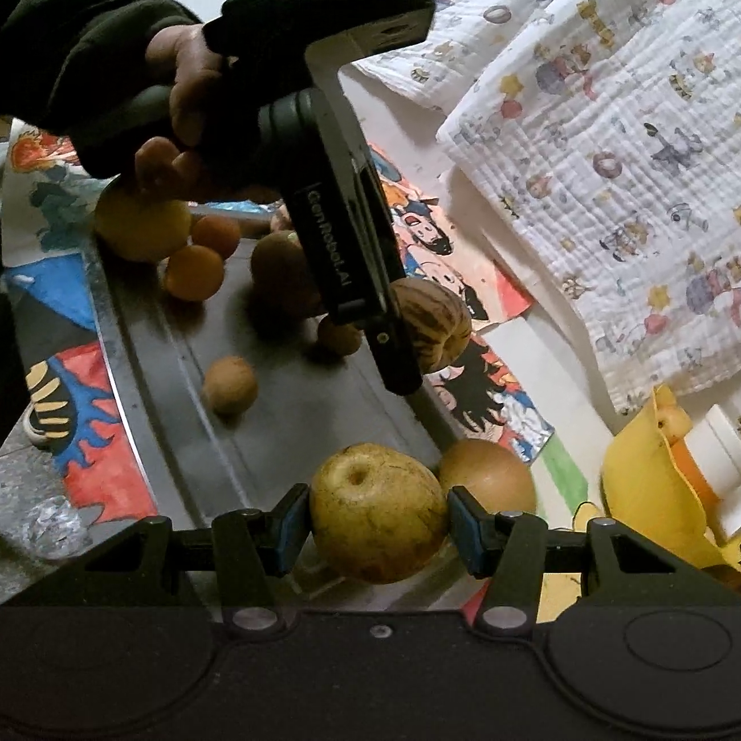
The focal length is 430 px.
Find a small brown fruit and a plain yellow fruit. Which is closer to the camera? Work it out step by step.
Small brown fruit: pixel (231, 387), depth ≈ 18.9 cm
Plain yellow fruit: pixel (377, 505), depth ≈ 12.0 cm
Depths: 12.0 < 18.9
Closer to the camera: plain yellow fruit
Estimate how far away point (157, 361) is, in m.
0.195
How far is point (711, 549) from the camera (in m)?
0.264
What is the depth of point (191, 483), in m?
0.167
